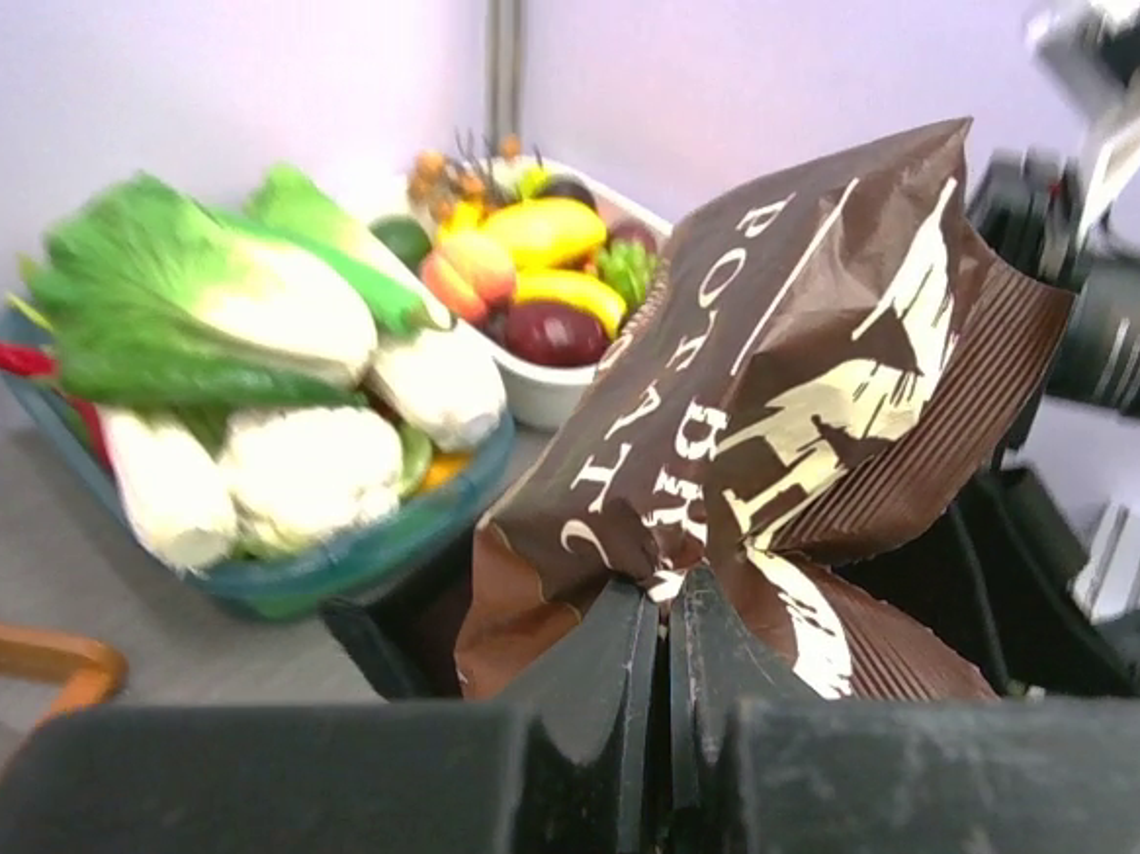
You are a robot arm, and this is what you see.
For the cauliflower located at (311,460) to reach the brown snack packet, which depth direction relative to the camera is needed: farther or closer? closer
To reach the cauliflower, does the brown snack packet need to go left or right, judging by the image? left
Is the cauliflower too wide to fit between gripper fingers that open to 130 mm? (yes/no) no
